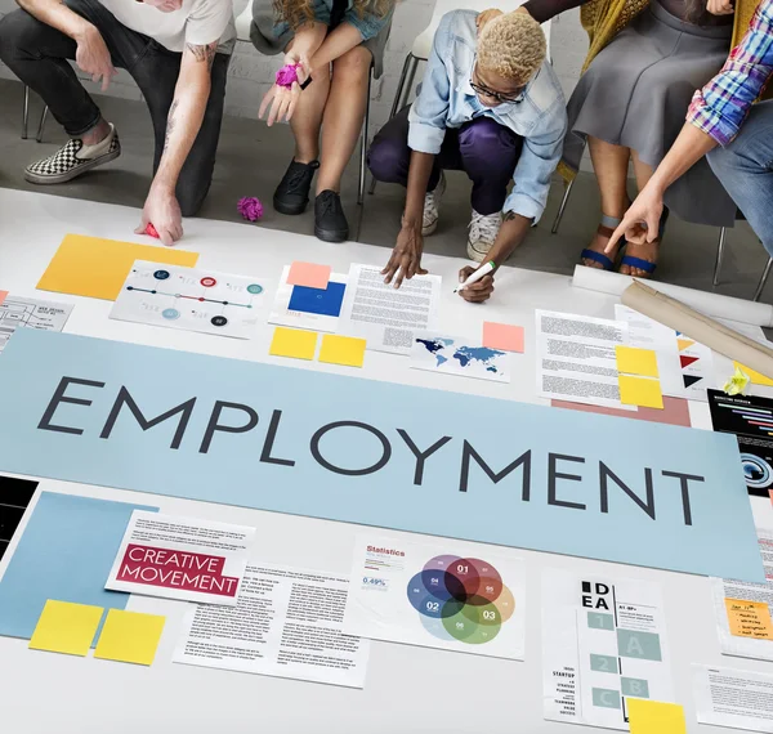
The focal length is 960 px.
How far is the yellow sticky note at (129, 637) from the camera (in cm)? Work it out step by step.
Endpoints: (100, 632), (159, 641)
True size ≈ 10.3 cm
Apparent size = √((159 − 100)² + (641 − 632)²) = 60 px
Distance = focal length × true size / apparent size = 960 × 10.3 / 60 = 164.8 cm
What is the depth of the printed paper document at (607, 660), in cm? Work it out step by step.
Endpoints: (607, 577), (607, 728)
True size ≈ 28.3 cm
Apparent size = 728 − 577 = 151 px
Distance = focal length × true size / apparent size = 960 × 28.3 / 151 = 179.9 cm
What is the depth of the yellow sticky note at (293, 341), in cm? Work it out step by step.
Endpoints: (271, 340), (316, 346)
True size ≈ 11.2 cm
Apparent size = √((316 − 271)² + (346 − 340)²) = 45 px
Distance = focal length × true size / apparent size = 960 × 11.2 / 45 = 238.9 cm
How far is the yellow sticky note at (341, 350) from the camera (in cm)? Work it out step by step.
Endpoints: (320, 347), (364, 354)
True size ≈ 11.1 cm
Apparent size = √((364 − 320)² + (354 − 347)²) = 45 px
Distance = focal length × true size / apparent size = 960 × 11.1 / 45 = 236.8 cm
